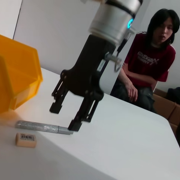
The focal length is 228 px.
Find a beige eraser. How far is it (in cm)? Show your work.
Position in the image: (25, 139)
Endpoints: (15, 139), (36, 141)
Apparent size = √((36 - 15)² + (141 - 139)²) = 21 px
Actual size ≈ 3.4 cm
Distance from the camera = focal length × actual size / apparent size = 228 × 3.4 / 21 = 36.9 cm
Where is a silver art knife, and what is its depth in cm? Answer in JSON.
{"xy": [38, 126], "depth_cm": 42.7}
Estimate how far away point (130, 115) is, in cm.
67.2
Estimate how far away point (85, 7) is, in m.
0.766
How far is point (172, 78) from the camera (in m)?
2.747
